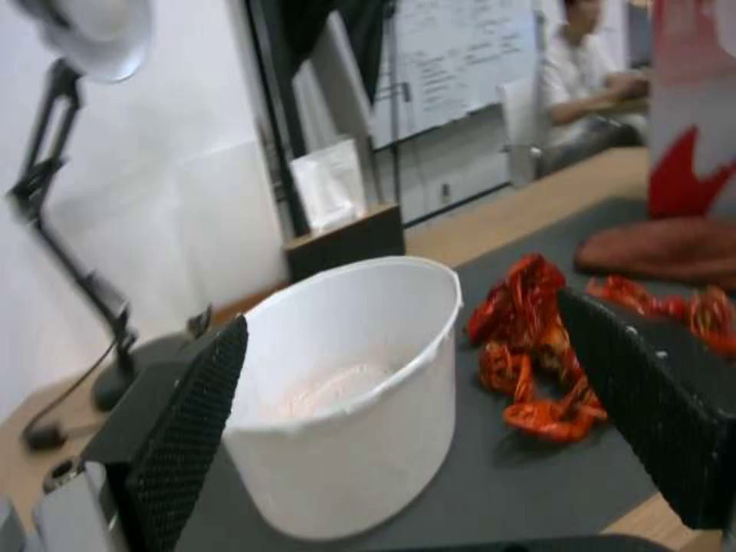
Query: How much larger is the depth of the spot at (195, 205) than that of the spot at (698, 157)? Tell me briefly.
Result: Just about 22.6 cm.
Query: Let me know the depth of the spot at (293, 407). Tell me briefly.
Result: Around 38.6 cm.
Query: What's the range from the camera to the spot at (218, 284)? Answer in a sentence.
Result: That's 76.0 cm.
Query: Give me the range from the camera to the spot at (722, 97). Answer in a sentence.
Result: It's 46.4 cm away.
Query: Which has the larger depth value, the spot at (509, 248) or the spot at (665, 234)? Answer in a sentence.
Result: The spot at (509, 248) sits farther back.
Query: I'm wondering how far the spot at (722, 97) is from the spot at (509, 248). Tell me briefly.
Result: ~28.9 cm
Query: Checking: how far is the spot at (195, 205) from the spot at (698, 157)? Answer in a sentence.
Result: My estimate is 82.2 cm.
